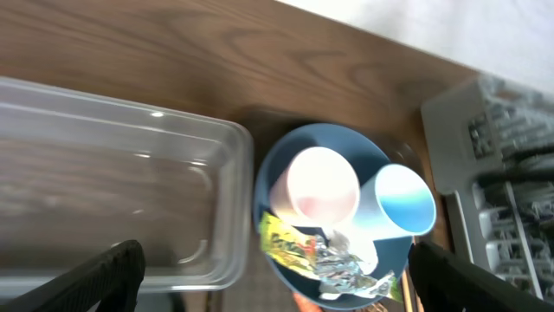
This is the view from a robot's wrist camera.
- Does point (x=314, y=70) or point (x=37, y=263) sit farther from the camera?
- point (x=314, y=70)
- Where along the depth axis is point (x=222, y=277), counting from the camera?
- 7.8 inches
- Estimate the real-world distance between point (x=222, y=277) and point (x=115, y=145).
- 6.9 inches
